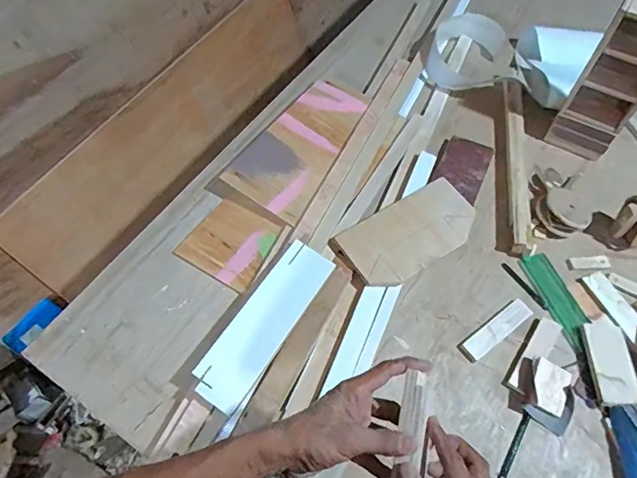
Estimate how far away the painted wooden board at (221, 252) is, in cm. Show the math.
Edge pixels: (198, 224), (263, 263)
Real size ≈ 13.4 cm
Size in pixels = sqrt((263 - 198)^2 + (263 - 224)^2) = 76 px
Focal length ≈ 460 px
Distance from the camera = focal length * real size / size in pixels = 460 * 13.4 / 76 = 81.1 cm
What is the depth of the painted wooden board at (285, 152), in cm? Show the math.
Edge pixels: (334, 84), (258, 203)
Real size ≈ 28.0 cm
Size in pixels = sqrt((334 - 258)^2 + (203 - 84)^2) = 141 px
Distance from the camera = focal length * real size / size in pixels = 460 * 28.0 / 141 = 91.3 cm
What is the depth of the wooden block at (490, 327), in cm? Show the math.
Edge pixels: (464, 356), (525, 304)
Real size ≈ 12.7 cm
Size in pixels = sqrt((525 - 464)^2 + (356 - 304)^2) = 80 px
Distance from the camera = focal length * real size / size in pixels = 460 * 12.7 / 80 = 73.0 cm
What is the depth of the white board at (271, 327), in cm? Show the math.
Edge pixels: (317, 252), (205, 401)
Real size ≈ 28.5 cm
Size in pixels = sqrt((317 - 205)^2 + (401 - 252)^2) = 186 px
Distance from the camera = focal length * real size / size in pixels = 460 * 28.5 / 186 = 70.5 cm
